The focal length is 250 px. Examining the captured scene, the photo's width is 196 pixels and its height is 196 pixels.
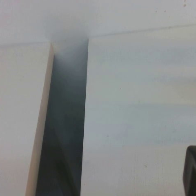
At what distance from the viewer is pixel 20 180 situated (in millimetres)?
312

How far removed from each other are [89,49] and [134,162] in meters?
0.327

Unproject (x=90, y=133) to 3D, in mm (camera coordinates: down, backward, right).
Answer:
(51, -352, -10)

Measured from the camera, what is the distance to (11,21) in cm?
61.0

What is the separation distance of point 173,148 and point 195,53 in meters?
0.251

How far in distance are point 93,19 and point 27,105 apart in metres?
0.282

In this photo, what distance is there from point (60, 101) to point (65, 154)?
0.818 ft

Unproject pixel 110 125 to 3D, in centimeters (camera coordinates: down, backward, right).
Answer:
(4.1, -35.9, 1.8)

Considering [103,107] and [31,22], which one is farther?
[31,22]

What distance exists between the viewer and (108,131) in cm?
35.0

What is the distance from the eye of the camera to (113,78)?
0.458 metres

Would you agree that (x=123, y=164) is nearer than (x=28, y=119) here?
Yes

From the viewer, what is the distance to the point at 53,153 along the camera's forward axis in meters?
0.907

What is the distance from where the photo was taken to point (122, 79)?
0.451m

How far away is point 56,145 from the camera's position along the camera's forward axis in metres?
0.884

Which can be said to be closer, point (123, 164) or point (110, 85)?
point (123, 164)

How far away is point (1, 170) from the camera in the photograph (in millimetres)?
328

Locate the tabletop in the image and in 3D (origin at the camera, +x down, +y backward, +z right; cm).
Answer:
[162, 102], at (0.7, -38.5, 10.0)
